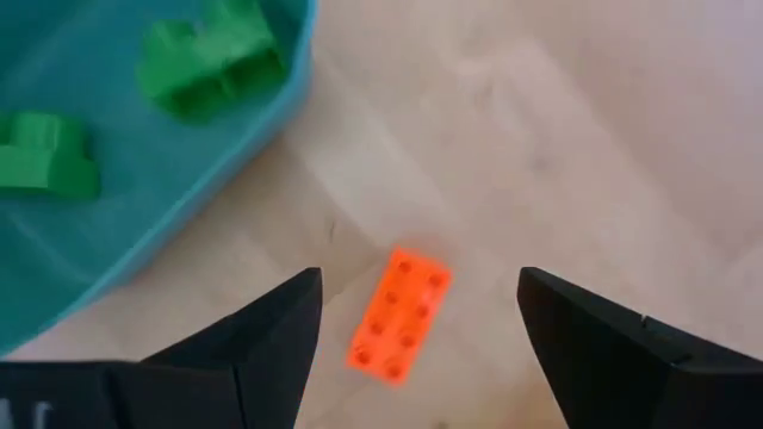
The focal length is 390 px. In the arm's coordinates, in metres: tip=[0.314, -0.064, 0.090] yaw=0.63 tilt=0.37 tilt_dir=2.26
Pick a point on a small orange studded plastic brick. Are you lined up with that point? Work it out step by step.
Small orange studded plastic brick: at (399, 312)
Where the gripper would land: (409, 256)
Gap right in the image: about -0.004 m
Gap up in the image: about -0.028 m
Image right, in the arm's axes = (cos(yaw), sin(yaw)) = (cos(0.63), sin(0.63)) = (0.808, 0.589)
Image up, in the arm's axes = (-sin(yaw), cos(yaw)) = (-0.589, 0.808)
Move = gap right * image right + gap up * image up = -0.004 * (0.808, 0.589) + (-0.028) * (-0.589, 0.808) = (0.013, -0.025) m
New position = tip + move = (0.314, -0.064) + (0.013, -0.025) = (0.327, -0.089) m
Distance to move = sqrt(0.013^2 + (-0.025)^2) = 0.028 m
Lined up (within 0.02 m)? 0.028 >= 0.02, so no
